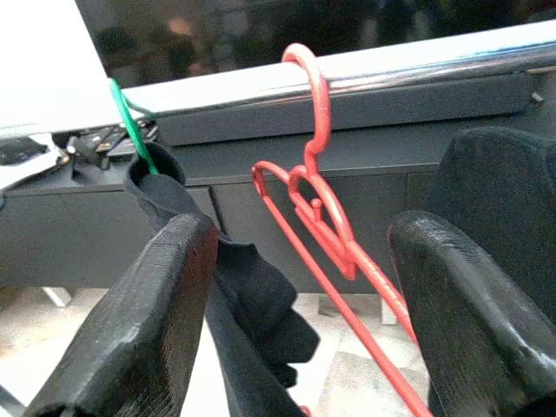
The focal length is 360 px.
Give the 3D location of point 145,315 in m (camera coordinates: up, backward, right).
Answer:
(-0.018, -0.058, -0.022)

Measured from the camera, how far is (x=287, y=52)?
0.187 m

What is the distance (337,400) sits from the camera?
0.804m

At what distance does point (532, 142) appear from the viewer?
0.721 feet

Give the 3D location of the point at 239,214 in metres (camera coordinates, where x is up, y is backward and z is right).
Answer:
(-0.014, -0.683, -0.080)

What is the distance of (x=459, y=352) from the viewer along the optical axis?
0.068 m

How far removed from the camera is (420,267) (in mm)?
81

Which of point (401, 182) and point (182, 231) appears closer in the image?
point (182, 231)

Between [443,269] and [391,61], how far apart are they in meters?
0.142

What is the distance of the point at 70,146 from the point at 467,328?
941 mm

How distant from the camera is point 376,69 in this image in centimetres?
18.4

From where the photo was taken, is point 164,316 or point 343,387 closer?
point 164,316

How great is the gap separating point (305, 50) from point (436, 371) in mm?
152

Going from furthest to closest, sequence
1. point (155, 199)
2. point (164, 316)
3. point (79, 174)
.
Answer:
point (79, 174), point (155, 199), point (164, 316)

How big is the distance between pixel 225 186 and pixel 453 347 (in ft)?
1.973

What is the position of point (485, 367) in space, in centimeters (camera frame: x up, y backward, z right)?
(-2.8, -6.1, 3.5)

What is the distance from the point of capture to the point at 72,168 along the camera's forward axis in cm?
81.2

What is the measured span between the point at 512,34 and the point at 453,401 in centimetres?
16.8

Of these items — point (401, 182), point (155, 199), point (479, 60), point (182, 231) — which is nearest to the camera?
point (182, 231)

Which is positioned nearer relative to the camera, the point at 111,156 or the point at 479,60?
the point at 479,60

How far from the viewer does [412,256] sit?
3.37 inches

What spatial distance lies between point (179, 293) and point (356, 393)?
0.871 meters

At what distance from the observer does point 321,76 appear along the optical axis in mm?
162
